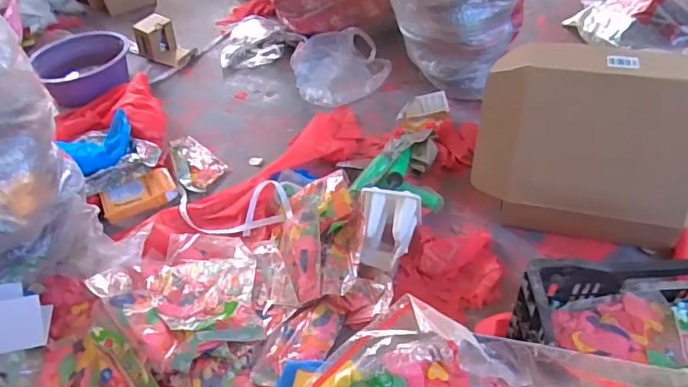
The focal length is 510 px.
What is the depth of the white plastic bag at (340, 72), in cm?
147.9
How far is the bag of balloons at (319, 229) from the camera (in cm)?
98.5
